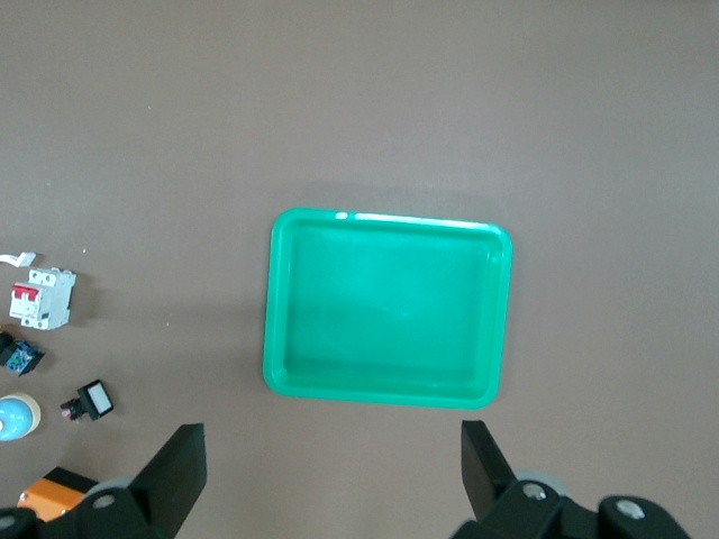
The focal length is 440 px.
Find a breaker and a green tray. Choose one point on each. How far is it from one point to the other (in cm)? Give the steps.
Breaker: at (43, 298), depth ≈ 56.8 cm
Green tray: at (275, 303), depth ≈ 60.6 cm
Gap across the image ≈ 30.1 cm
Depth gap = 60.6 - 56.8 = 3.8 cm
Total distance = √(gap across the image² + depth gap²) = √(30.1² + 3.8²) = 30.3 cm
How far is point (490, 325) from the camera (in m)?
0.62
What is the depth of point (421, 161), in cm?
61.5
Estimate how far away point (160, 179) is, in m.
0.61
